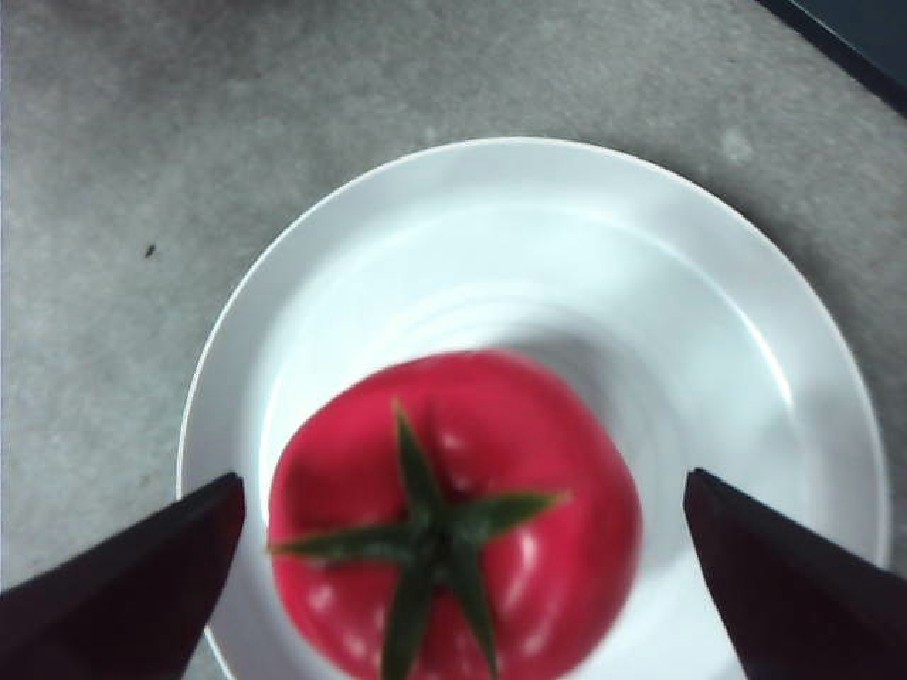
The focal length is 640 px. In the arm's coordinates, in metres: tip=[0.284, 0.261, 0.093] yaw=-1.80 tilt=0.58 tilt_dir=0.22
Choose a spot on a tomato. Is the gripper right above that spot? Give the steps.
Tomato: pixel (454, 514)
Where the gripper would land: (475, 489)
Offset right in the picture ≈ -0.004 m
Offset up in the picture ≈ -0.005 m
Picture right, in the arm's axes = (cos(yaw), sin(yaw)) = (cos(-1.80), sin(-1.80)) = (-0.227, -0.974)
Picture up, in the arm's axes = (-sin(yaw), cos(yaw)) = (0.974, -0.227)
Move = offset right · picture right + offset up · picture up = -0.004 · (-0.227, -0.974) + (-0.005) · (0.974, -0.227) = (-0.004, 0.005) m
Goal = tip + move = (0.284, 0.261) + (-0.004, 0.005) = (0.280, 0.266) m
Distance to move = √((-0.004)² + 0.005²) = 0.006 m
Lined up (within 0.02 m)? 0.006 < 0.02, so yes
